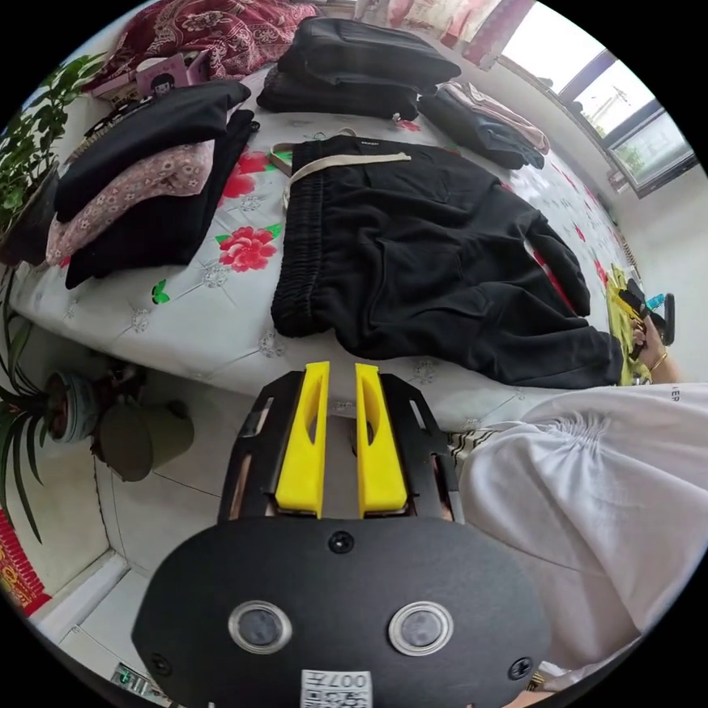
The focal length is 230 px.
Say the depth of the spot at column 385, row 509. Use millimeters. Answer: Looks like 59 millimeters.
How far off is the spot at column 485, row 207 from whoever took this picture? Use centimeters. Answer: Somewhere near 36.5 centimeters.
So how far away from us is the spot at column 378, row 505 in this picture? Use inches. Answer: About 2.3 inches.
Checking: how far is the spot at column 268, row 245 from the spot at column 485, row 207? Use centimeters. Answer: Roughly 42.2 centimeters.
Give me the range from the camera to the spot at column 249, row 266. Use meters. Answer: About 0.262 meters.
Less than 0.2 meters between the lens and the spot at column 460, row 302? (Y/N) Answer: N
